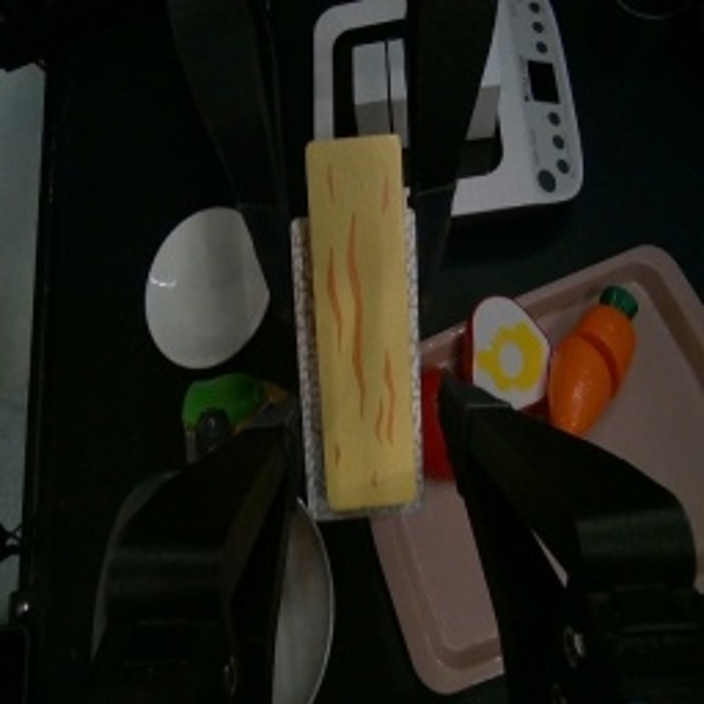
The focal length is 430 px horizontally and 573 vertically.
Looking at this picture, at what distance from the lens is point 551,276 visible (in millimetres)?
289

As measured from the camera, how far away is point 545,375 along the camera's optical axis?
0.821 ft

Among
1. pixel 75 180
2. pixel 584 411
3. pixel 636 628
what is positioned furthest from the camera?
pixel 75 180

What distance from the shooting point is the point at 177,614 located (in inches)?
2.77

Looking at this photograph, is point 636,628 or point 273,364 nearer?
point 636,628

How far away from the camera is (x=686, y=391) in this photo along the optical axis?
25.6cm

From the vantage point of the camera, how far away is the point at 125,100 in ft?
1.316

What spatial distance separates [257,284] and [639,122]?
0.293 m

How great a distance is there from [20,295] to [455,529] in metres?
0.366

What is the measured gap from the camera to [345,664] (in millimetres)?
243

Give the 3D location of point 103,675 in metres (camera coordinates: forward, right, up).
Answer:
(0.066, -0.039, -0.038)

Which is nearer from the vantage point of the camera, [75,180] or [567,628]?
[567,628]

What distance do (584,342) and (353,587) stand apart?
16.8 centimetres

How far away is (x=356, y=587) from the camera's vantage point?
0.254 metres

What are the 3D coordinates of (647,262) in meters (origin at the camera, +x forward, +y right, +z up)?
(0.266, 0.182, 0.041)

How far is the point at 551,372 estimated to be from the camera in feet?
0.805

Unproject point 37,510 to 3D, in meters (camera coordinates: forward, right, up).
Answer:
(0.295, -0.219, -0.083)

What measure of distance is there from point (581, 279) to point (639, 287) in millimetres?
40

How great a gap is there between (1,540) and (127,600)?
0.985 ft

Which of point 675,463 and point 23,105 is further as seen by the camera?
point 23,105

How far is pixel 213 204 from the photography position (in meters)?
0.349

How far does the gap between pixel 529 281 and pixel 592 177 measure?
79mm

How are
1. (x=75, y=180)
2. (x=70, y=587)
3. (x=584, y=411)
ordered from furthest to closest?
(x=75, y=180) → (x=70, y=587) → (x=584, y=411)
